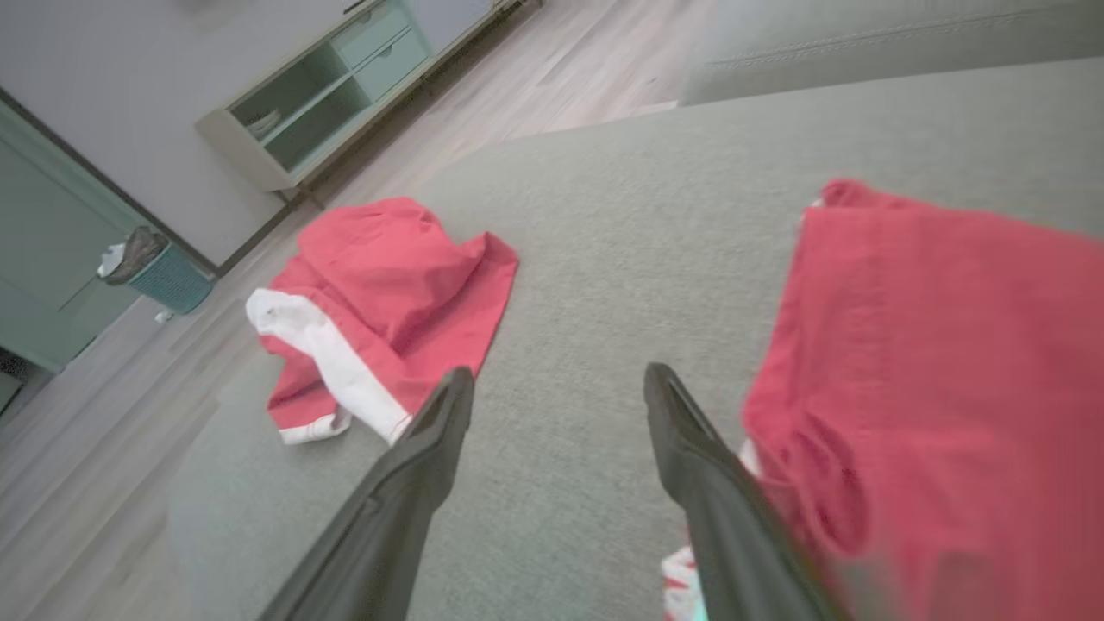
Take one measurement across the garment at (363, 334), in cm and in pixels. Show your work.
Actual size ≈ 16.1 cm
Opposite edges: (317, 439), (420, 206)
Apparent size = sqrt((420 - 317)^2 + (439 - 206)^2) = 255 px
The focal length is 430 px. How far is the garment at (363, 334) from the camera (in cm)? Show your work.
Depth = focal length * actual size / apparent size = 430 * 16.1 / 255 = 27.1 cm
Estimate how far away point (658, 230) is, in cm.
22.7
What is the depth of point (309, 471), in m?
0.248
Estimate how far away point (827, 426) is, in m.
0.096
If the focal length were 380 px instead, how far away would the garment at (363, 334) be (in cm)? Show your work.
Depth = focal length * actual size / apparent size = 380 * 16.1 / 255 = 24.0 cm
